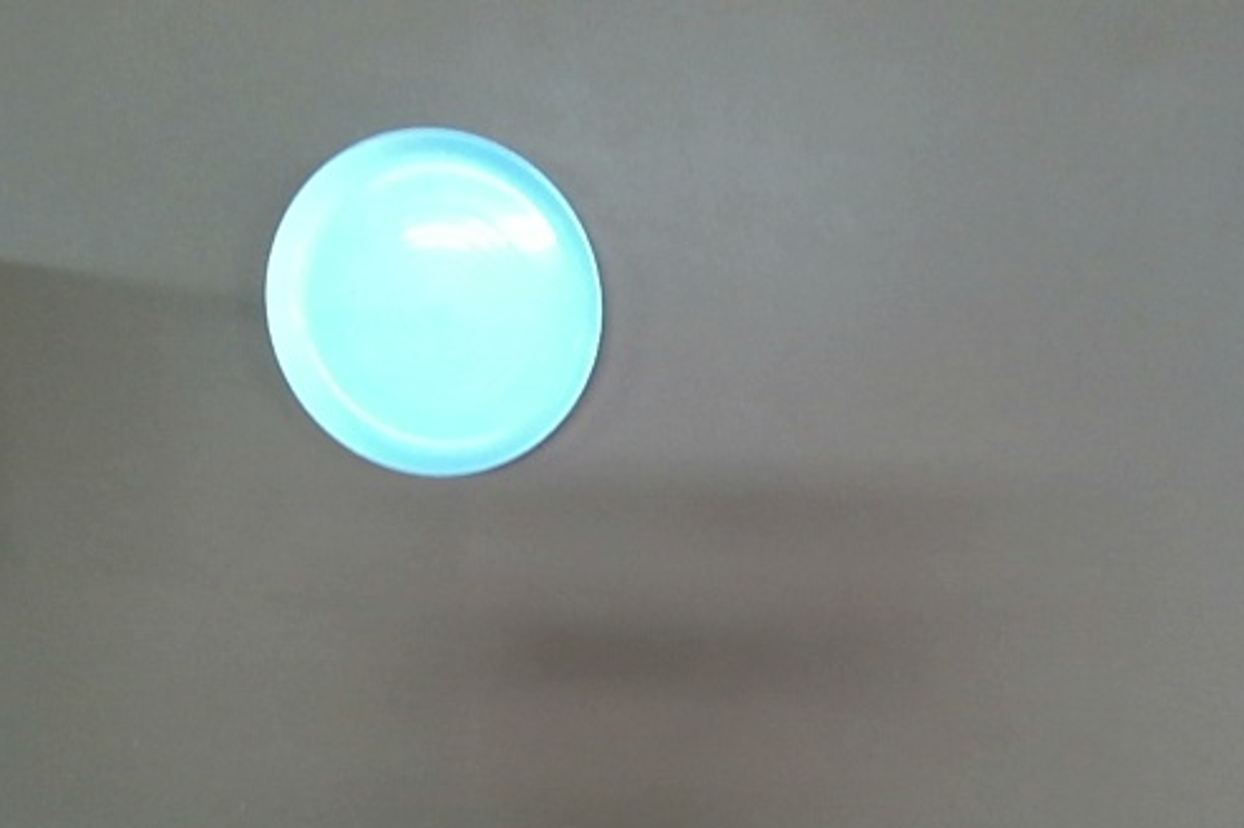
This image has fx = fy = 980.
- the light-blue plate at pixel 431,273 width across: 7.3 in
